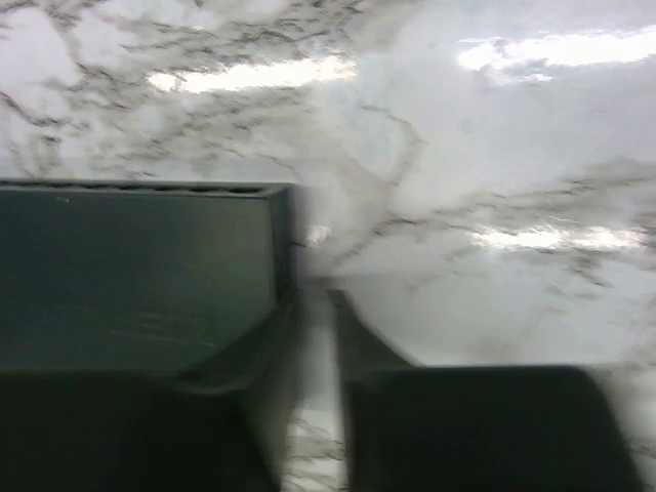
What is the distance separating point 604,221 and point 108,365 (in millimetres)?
187

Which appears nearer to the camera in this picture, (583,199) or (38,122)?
(583,199)

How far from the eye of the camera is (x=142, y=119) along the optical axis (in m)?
0.15

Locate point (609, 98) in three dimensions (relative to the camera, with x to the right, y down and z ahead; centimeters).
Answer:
(8.3, -4.5, 11.9)

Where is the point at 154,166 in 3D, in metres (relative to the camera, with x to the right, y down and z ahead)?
(-0.069, -0.032, 0.156)

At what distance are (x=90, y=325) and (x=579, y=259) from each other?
0.18 m

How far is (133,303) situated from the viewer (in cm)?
14.5

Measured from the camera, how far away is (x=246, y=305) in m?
0.14

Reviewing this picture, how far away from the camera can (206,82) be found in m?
0.14

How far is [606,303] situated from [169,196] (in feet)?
0.50

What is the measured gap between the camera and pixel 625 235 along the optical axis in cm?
13.0

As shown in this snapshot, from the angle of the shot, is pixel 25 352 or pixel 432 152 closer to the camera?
pixel 432 152

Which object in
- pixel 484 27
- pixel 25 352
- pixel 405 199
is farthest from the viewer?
pixel 25 352

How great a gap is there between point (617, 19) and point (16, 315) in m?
0.23

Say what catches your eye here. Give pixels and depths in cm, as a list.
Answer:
- switch (134,278): 14.2 cm

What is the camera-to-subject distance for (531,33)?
0.385ft

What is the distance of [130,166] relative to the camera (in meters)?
0.16

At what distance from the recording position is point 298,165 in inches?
5.68
